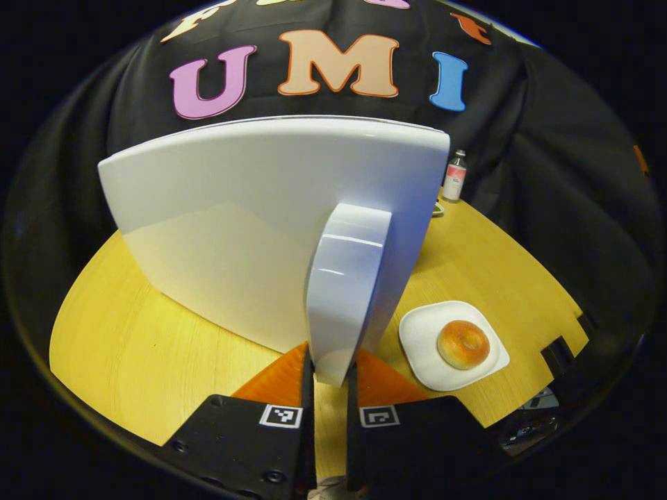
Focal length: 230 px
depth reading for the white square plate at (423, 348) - 23 centimeters
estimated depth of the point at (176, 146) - 8 centimeters
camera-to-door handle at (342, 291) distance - 7 centimeters
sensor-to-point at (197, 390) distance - 16 centimeters
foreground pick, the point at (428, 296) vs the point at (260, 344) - the point at (260, 344)
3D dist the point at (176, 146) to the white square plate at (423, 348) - 31 centimeters
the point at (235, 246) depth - 12 centimeters
